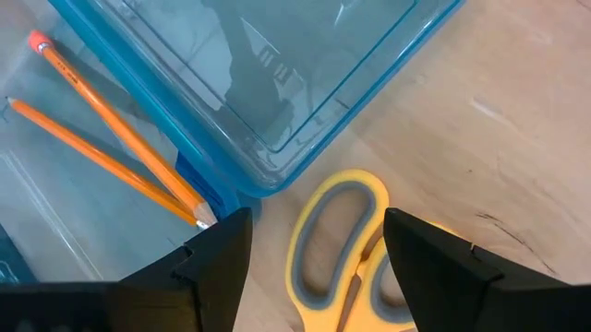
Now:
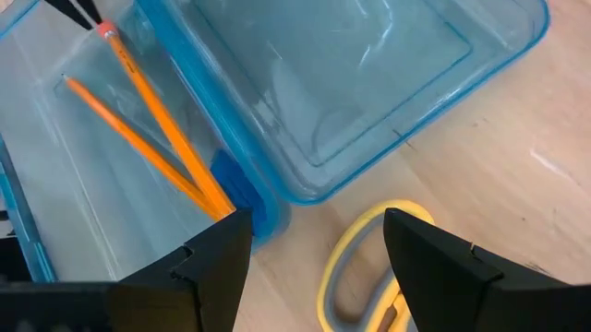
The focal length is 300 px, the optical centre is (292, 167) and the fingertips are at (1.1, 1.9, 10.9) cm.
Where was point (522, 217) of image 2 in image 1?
[468, 169]
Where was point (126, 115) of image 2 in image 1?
[80, 128]
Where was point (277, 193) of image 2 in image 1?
[238, 188]
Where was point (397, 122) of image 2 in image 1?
[346, 95]
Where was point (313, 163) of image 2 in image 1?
[272, 149]
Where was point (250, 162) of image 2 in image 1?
[206, 162]
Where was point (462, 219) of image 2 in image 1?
[413, 181]
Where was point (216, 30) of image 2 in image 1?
[153, 28]
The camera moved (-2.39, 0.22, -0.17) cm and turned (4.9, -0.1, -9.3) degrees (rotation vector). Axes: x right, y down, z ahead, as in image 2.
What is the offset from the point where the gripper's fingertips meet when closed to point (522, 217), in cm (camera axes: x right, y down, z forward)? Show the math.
Same point in image 1: (468, 169)
Lens distortion: small
Corrected for the turn = (468, 169) rotated by (-4.9, 0.1, 9.3) degrees = (465, 223)
Parallax in x = 465 − 522 = -57 px
Pixels from centre = 465 − 292 = 173 px
Depth = (focal length × move right − pixels from centre × move ahead) ÷ parallax = (300 × (-2.39) − 173 × (-0.17)) ÷ (-57) = (-717 − (-29.41)) ÷ (-57) = -687.59 ÷ (-57) = 12.1 cm
Right of the camera = (x − centre x) × depth ÷ focal length = (522 − 292) × 12.1 ÷ 300 = 9.3 cm
Down from the camera = (y − centre y) × depth ÷ focal length = (217 − 167) × 12.1 ÷ 300 = 2.0 cm
Offset = (right, down, depth) − fingertips = (9.3, 2.0, 12.1) − (1.1, 1.9, 10.9) = (8.2, 0.1, 1.2) cm
Is that point where the fingertips would close? no
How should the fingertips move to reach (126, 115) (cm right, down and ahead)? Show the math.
Same point in image 1: (80, 128)
Lens distortion: small
Corrected for the turn = (80, 128) rotated by (-4.9, 0.1, 9.3) degrees = (90, 121)
Parallax in x = 90 − 126 = -36 px
Pixels from centre = 90 − 292 = -202 px
Depth = (focal length × move right − pixels from centre × move ahead) ÷ parallax = (300 × (-2.39) − (-202) × (-0.17)) ÷ (-36) = (-717 − 34.34) ÷ (-36) = -751.34 ÷ (-36) = 20.9 cm
Right of the camera ≈ -11.7 cm
Down from the camera ≈ -3.7 cm
Offset = (right, down, depth) − fingertips = (-11.7, -3.7, 20.9) − (1.1, 1.9, 10.9) = (-12.8, -5.6, 10.0) cm
Is that point where the fingertips would close? no
